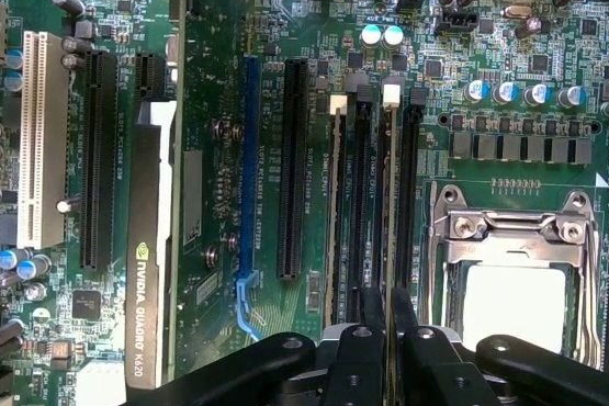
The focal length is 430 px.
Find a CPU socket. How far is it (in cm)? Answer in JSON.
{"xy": [515, 278], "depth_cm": 18.1}
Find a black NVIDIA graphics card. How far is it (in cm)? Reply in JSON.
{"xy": [153, 252], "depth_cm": 11.5}
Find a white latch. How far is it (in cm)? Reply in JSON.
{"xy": [391, 94], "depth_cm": 16.6}
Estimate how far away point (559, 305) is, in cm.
18.1
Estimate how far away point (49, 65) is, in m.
0.169
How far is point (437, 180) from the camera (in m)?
0.185
